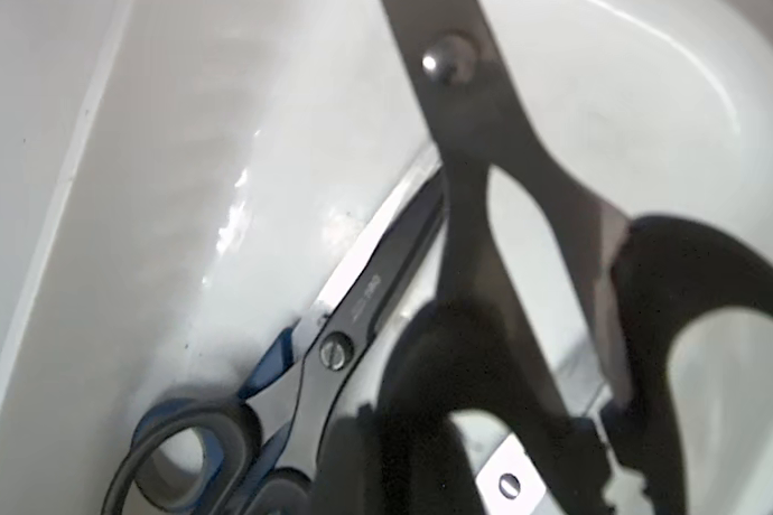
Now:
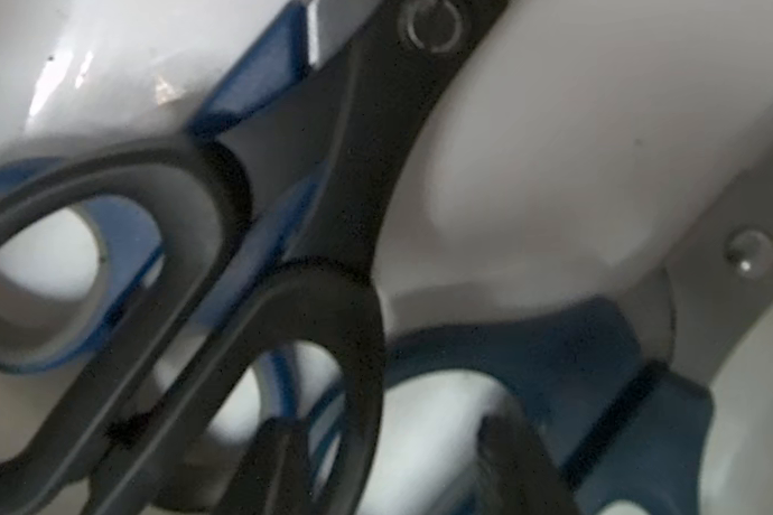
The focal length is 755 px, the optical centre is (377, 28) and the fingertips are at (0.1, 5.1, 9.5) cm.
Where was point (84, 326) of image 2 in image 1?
[197, 490]
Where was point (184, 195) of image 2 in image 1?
[232, 432]
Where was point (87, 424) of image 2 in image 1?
out of view
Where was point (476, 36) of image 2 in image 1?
[358, 352]
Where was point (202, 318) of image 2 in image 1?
[236, 489]
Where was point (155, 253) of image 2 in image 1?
[223, 458]
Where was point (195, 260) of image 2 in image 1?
[231, 457]
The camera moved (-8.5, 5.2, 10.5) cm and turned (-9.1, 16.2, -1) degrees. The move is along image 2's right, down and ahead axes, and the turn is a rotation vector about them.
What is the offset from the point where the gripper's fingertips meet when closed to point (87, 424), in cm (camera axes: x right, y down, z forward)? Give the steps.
Match in image 1: out of view, so can't triangulate
Depth ~ 10.9 cm
Right of the camera ~ -4.2 cm
Down from the camera ~ 5.4 cm
Offset = (right, down, depth) - fingertips = (-4.2, 5.4, 10.9) - (0.1, 5.1, 9.5) = (-4.3, 0.3, 1.4) cm
Between the fingers? maybe
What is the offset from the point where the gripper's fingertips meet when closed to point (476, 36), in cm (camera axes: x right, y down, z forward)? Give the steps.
Match in image 1: (358, 352)
Lens distortion: small
With the camera's turn undone = (358, 352) rotated by (9.1, -16.2, 1) degrees = (139, 227)
Disparity in x = 139 - 476 = -337 px
Pixels from centre = 139 - 377 = -238 px
Depth = (focal length * move right - pixels from centre * move ahead) / disparity = (755 * (-8.5) - (-238) * 10.5) / (-337) = (-6417.5 - (-2499)) / (-337) = -3918.5 / (-337) = 11.6 cm
Right of the camera = (x - centre x) * depth / focal length = (476 - 377) * 11.6 / 755 = 1.5 cm
Down from the camera = (y - centre y) * depth / focal length = (36 - 28) * 11.6 / 755 = 0.1 cm
Offset = (right, down, depth) - fingertips = (1.5, 0.1, 11.6) - (0.1, 5.1, 9.5) = (1.4, -5.0, 2.1) cm
Between the fingers? no
